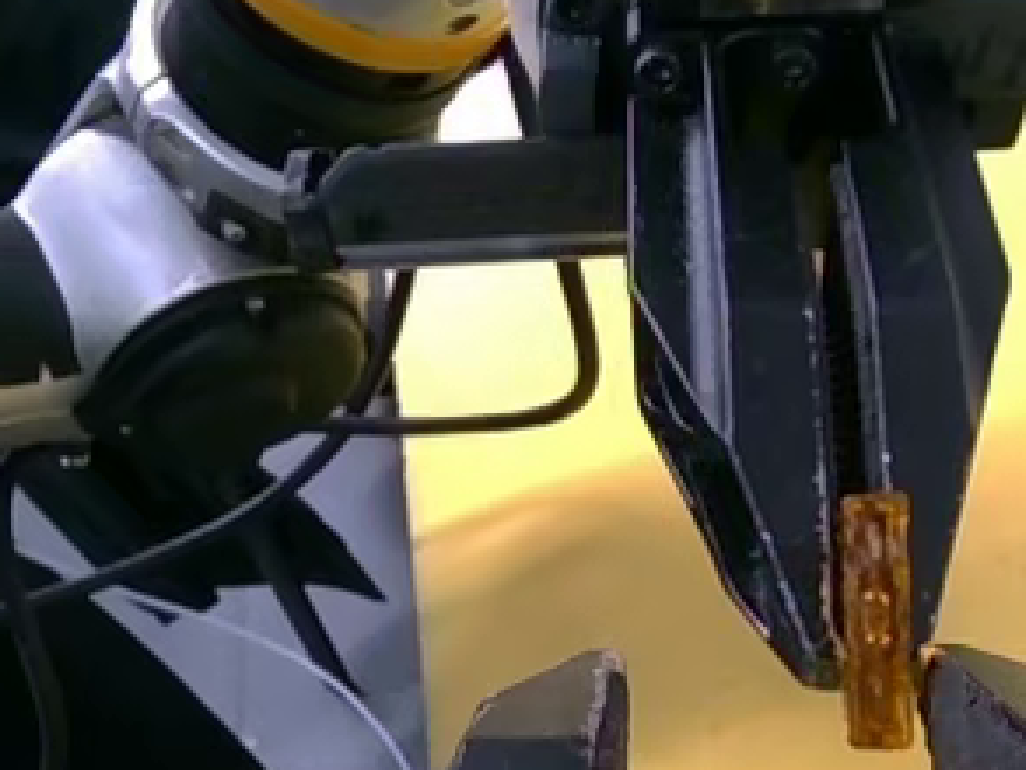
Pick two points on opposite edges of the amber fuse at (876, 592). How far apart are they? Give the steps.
Actual size ≈ 2.0 cm
Edges: (873, 491), (883, 746)
Size in pixels = √((883 - 873)² + (746 - 491)²) = 255 px
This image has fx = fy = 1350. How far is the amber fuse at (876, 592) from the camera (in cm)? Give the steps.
Depth = focal length × actual size / size in pixels = 1350 × 2.0 / 255 = 10.6 cm
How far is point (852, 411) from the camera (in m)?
0.12
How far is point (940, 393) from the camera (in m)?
0.12
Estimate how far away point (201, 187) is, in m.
0.28
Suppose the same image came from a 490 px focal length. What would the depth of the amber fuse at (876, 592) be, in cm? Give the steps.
Depth = focal length × actual size / size in pixels = 490 × 2.0 / 255 = 3.8 cm
